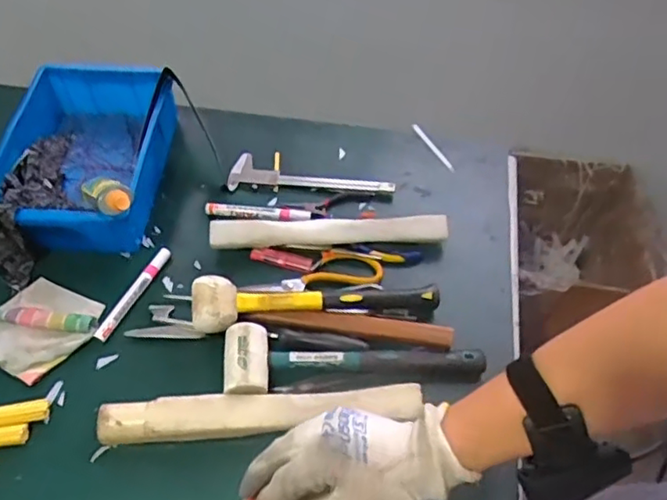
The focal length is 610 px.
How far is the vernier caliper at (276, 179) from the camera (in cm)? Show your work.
Edge pixels: (226, 180), (394, 183)
Real span across the view: about 23.6 cm
Span in pixels = sqrt((394 - 226)^2 + (183 - 180)^2) = 168 px
Distance = focal length * real span / span in pixels = 610 * 23.6 / 168 = 85.7 cm
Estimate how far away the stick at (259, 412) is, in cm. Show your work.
Edge pixels: (97, 424), (423, 403)
Real span across the view: about 34.3 cm
Span in pixels = sqrt((423 - 97)^2 + (424 - 403)^2) = 327 px
Distance = focal length * real span / span in pixels = 610 * 34.3 / 327 = 64.0 cm
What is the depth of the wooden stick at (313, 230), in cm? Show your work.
Edge pixels: (209, 236), (448, 228)
Real span across the view: about 30.1 cm
Span in pixels = sqrt((448 - 209)^2 + (236 - 228)^2) = 239 px
Distance = focal length * real span / span in pixels = 610 * 30.1 / 239 = 76.8 cm
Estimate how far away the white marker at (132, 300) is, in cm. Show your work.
Edge pixels: (168, 249), (98, 339)
Real span across the view: about 13.9 cm
Span in pixels = sqrt((168 - 98)^2 + (339 - 249)^2) = 114 px
Distance = focal length * real span / span in pixels = 610 * 13.9 / 114 = 74.4 cm
